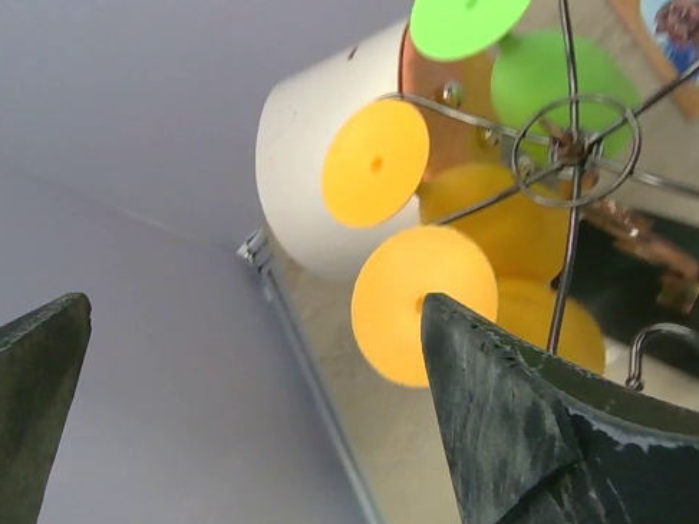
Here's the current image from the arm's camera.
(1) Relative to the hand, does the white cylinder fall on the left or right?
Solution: right
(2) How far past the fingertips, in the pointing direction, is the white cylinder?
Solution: 32.7 centimetres
